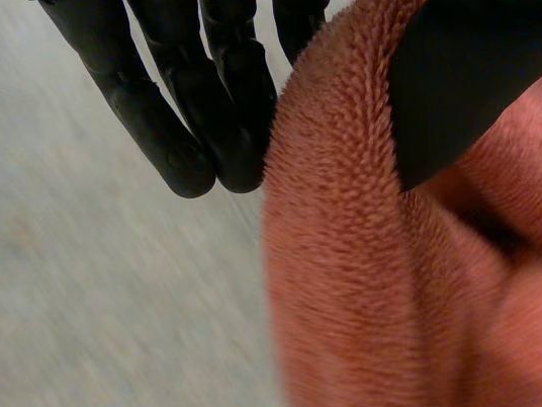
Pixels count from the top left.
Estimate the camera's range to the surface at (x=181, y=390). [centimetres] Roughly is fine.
51 cm
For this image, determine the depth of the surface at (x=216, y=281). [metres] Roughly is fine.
0.53 m
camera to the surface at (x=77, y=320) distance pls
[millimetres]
481 mm
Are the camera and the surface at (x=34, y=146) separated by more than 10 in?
Yes
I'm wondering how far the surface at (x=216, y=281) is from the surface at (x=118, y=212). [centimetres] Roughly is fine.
15 cm
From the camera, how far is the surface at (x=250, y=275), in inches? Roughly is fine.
22 in
